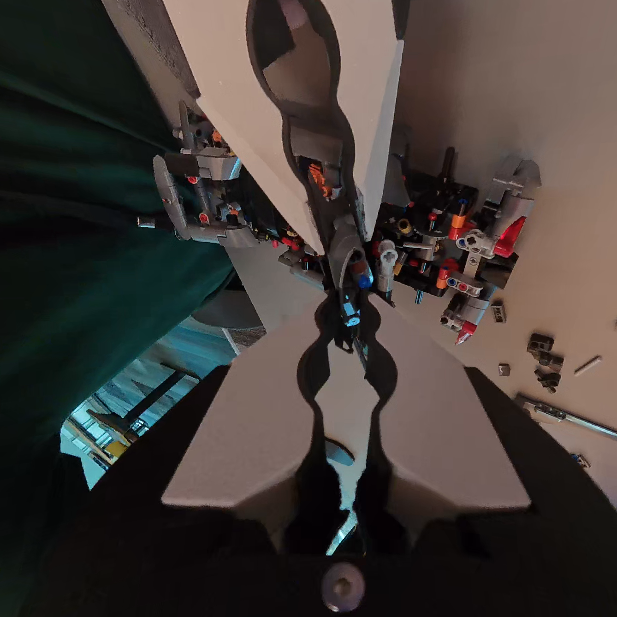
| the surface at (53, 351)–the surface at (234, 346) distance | 221 centimetres. |
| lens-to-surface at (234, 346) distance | 249 centimetres. |
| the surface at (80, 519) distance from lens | 6 centimetres. |
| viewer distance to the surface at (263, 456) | 7 centimetres. |
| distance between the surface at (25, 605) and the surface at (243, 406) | 4 centimetres. |
